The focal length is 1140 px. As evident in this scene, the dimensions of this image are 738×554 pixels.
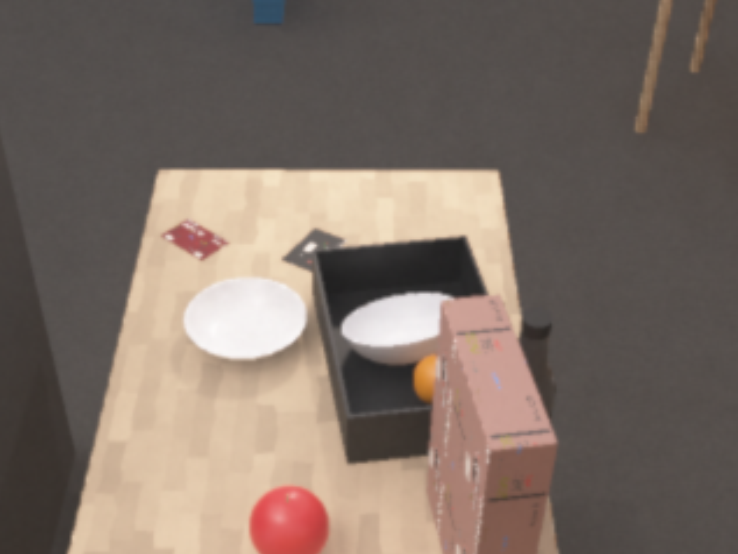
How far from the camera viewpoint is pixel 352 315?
1.409 meters

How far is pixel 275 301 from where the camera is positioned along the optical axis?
57.35 inches

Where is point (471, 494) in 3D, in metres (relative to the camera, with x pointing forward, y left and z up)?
(1.000, -0.091, -0.192)

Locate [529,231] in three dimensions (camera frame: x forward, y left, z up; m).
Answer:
(2.690, -0.374, 0.105)

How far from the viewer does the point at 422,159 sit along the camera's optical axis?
2.924 meters

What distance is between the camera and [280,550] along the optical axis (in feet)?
3.630

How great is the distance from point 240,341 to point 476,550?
512mm

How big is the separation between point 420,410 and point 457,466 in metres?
0.179

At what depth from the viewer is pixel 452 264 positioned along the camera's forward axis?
58.77 inches

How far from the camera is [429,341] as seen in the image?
1309 millimetres

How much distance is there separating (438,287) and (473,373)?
1.713ft

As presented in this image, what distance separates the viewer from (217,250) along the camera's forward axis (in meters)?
1.563

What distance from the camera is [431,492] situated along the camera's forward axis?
1.198 metres

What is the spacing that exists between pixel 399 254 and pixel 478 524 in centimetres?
54.7

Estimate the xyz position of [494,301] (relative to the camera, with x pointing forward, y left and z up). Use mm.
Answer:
(1061, -116, -23)

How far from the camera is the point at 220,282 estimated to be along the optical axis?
1.459 m
